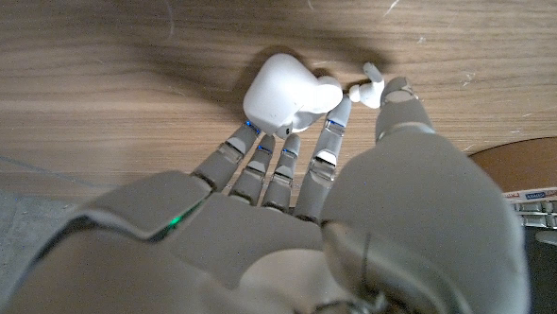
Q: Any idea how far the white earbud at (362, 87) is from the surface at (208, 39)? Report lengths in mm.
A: 98 millimeters
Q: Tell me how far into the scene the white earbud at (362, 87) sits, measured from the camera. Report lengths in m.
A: 0.138 meters
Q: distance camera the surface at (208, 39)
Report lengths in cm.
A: 12.0 centimeters
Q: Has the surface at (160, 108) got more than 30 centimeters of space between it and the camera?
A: No
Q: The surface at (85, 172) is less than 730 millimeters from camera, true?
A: Yes
